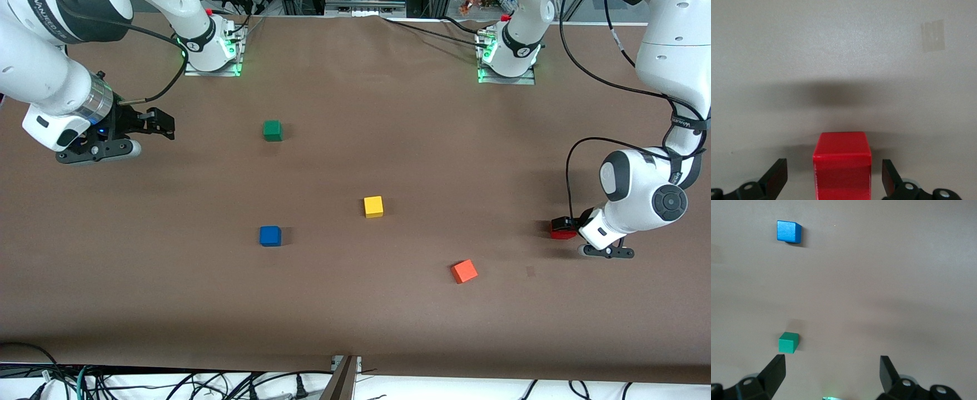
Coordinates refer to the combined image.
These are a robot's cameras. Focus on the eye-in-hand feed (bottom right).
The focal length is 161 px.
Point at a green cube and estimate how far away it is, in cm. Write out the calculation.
Pixel: (788, 343)
Endpoints: (787, 353), (789, 332)
Span in the image = sqrt((789 - 787)^2 + (353 - 332)^2) = 21 px
True span ≈ 6.7 cm
Distance = focal length * true span / span in the image = 161 * 6.7 / 21 = 51.4 cm
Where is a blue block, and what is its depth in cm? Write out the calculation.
Pixel: (788, 231)
Endpoints: (777, 230), (801, 233)
Span in the image = sqrt((801 - 777)^2 + (233 - 230)^2) = 24 px
True span ≈ 6.4 cm
Distance = focal length * true span / span in the image = 161 * 6.4 / 24 = 42.9 cm
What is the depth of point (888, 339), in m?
0.548
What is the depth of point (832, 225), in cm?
45.3
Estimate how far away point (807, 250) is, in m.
0.475
